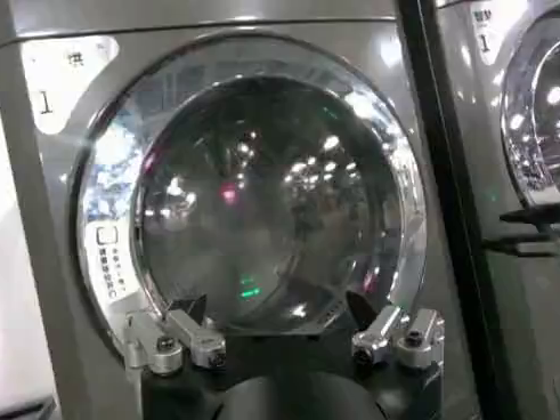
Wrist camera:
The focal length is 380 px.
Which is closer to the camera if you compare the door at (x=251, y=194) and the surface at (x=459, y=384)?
The door at (x=251, y=194).

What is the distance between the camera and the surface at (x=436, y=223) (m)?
0.761 m.

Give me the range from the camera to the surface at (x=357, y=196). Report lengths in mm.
650 mm.

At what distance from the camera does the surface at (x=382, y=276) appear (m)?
0.636 m.

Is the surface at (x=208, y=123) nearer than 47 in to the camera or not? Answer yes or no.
Yes.

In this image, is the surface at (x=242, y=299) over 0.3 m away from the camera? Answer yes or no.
Yes.

